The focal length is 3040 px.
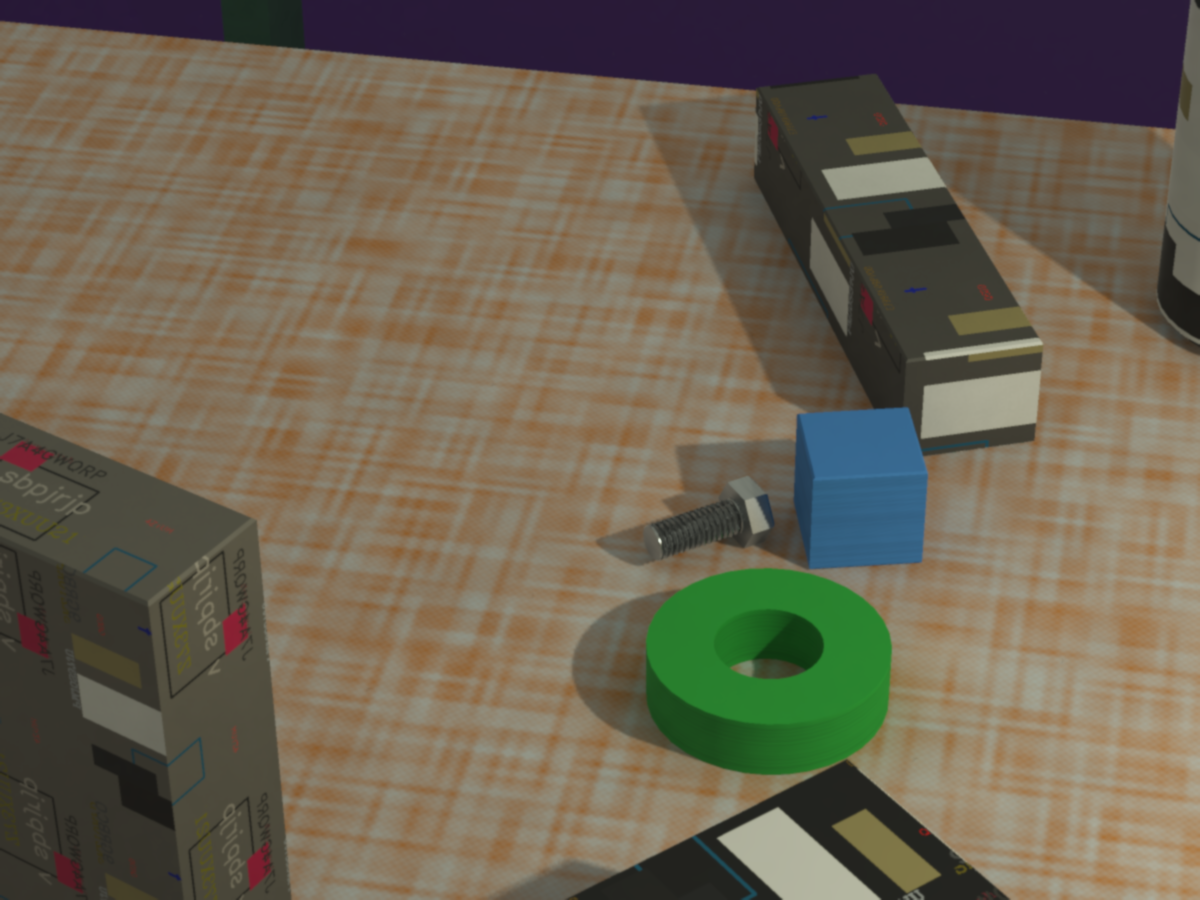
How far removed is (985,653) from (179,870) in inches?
11.36

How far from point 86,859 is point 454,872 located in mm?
127

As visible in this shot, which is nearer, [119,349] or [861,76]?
[119,349]

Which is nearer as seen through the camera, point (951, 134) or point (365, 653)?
point (365, 653)

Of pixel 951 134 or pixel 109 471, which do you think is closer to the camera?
pixel 109 471

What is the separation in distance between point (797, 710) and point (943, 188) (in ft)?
0.853

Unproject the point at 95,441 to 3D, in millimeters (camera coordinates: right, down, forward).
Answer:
(-166, -3, 999)

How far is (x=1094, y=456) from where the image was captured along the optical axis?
0.988m

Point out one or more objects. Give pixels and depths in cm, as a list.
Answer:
- bolt (715, 522): 93.9 cm
- cube (860, 488): 92.3 cm

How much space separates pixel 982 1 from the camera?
2747 mm

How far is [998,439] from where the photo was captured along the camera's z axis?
3.249 ft

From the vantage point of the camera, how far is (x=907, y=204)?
104.1 centimetres

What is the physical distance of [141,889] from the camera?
0.732 metres

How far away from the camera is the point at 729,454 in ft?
3.249

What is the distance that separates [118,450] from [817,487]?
0.772 ft

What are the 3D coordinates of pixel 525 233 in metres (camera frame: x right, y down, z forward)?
(-0.027, -0.079, 1.102)

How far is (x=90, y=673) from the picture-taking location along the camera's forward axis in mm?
697

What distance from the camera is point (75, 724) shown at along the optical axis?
2.335 ft
